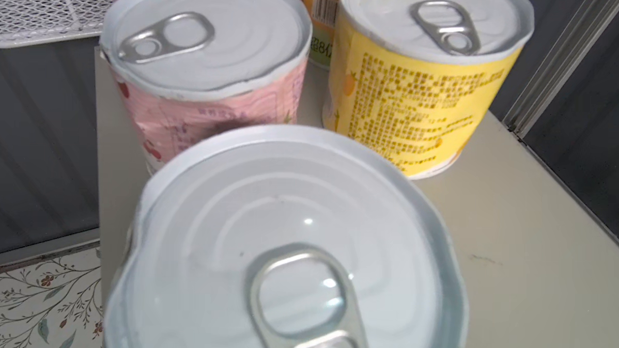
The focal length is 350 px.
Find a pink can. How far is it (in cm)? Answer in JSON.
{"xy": [206, 36], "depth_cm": 12.3}
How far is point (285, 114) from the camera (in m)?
0.129
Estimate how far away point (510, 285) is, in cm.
13.9
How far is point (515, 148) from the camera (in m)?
0.181
